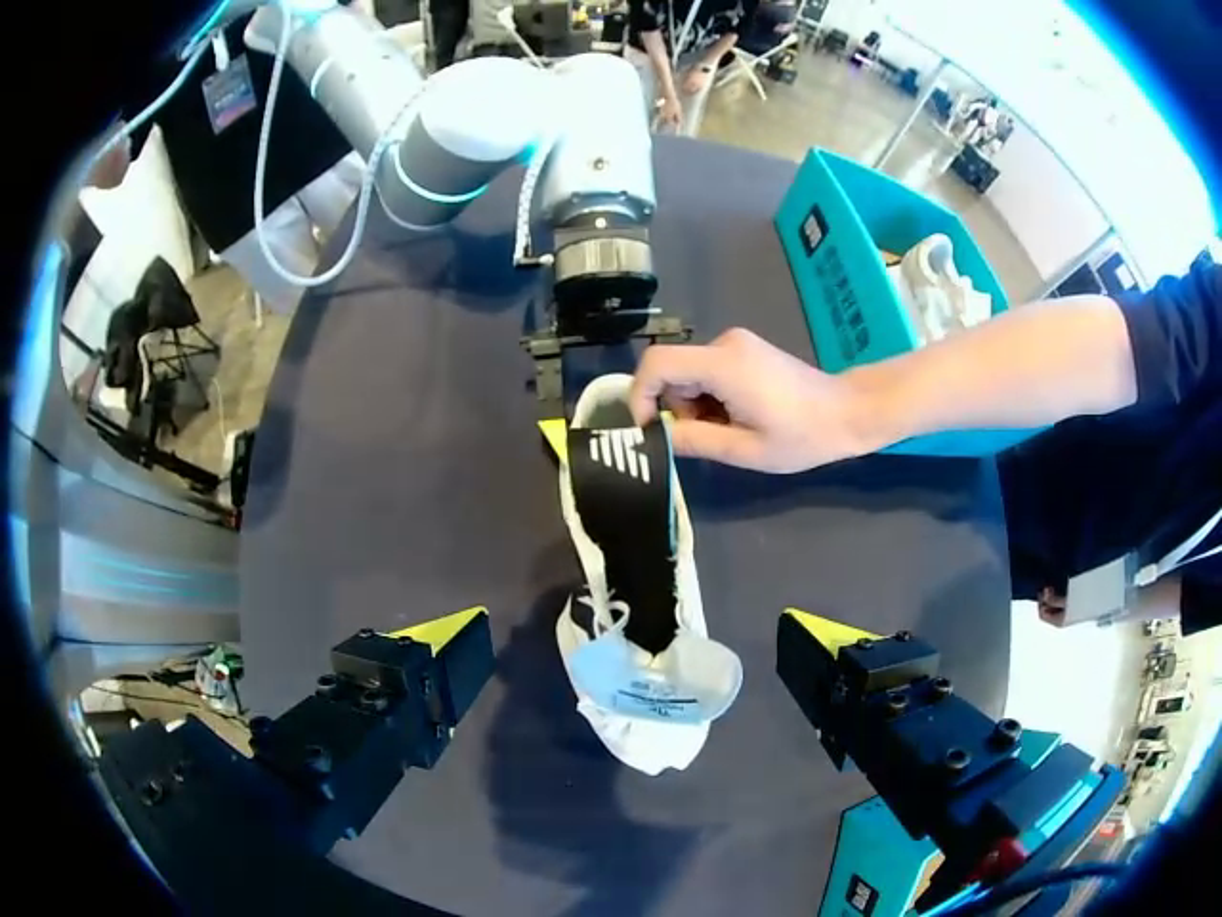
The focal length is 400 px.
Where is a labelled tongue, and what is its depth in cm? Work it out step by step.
Position in the image: (617, 467)
Edge pixels: (617, 429), (633, 643)
Span in pixels = sqrt((633 - 617)^2 + (643 - 429)^2) = 215 px
Real span: about 12.8 cm
Distance from the camera = focal length * real span / span in pixels = 400 * 12.8 / 215 = 23.8 cm
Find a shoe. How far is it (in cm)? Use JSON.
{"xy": [642, 667], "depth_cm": 21.5}
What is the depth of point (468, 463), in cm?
33.0
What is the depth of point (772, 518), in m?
0.35
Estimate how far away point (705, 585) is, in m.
0.33
